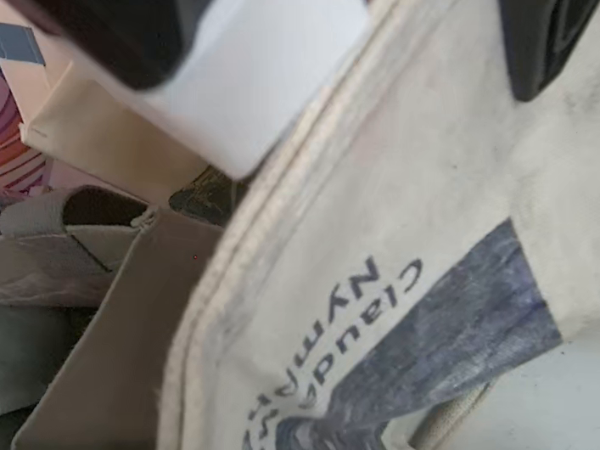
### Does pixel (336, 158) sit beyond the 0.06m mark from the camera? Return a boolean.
True

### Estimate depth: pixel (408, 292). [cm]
Pixel (408, 292) sits about 16.5cm away.

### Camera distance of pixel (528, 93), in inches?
6.0in, roughly.

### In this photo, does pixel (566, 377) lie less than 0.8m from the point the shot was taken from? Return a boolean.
True

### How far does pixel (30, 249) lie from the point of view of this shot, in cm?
That's 23.5cm.

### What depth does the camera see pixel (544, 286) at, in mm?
I'd estimate 208mm.

